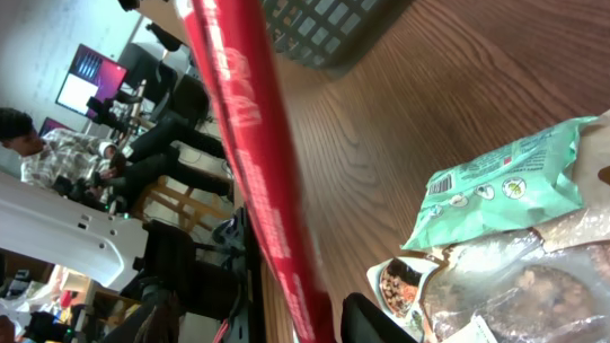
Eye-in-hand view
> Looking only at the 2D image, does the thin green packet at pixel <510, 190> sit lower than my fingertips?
no
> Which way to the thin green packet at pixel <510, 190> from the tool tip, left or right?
right
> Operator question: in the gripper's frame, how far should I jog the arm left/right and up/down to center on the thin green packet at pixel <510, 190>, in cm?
14.1 to the right; 2.3 down
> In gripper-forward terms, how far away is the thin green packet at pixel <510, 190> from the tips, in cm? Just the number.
11.6
